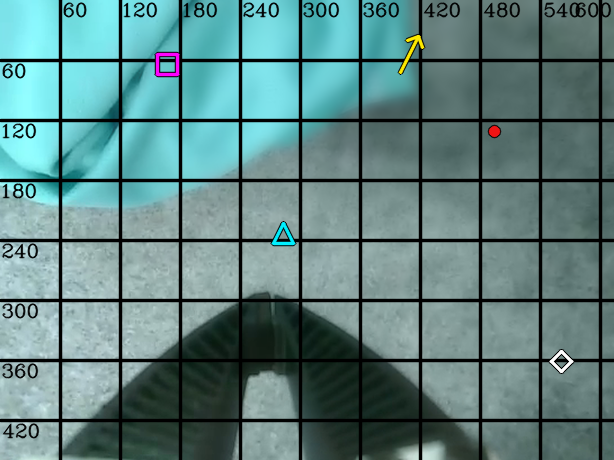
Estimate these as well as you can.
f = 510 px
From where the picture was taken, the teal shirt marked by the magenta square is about 14.9 cm away.
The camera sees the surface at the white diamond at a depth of 21.4 cm.
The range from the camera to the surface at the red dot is 19.2 cm.
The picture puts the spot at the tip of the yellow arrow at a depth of 18.4 cm.
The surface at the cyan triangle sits 20.5 cm from the camera.
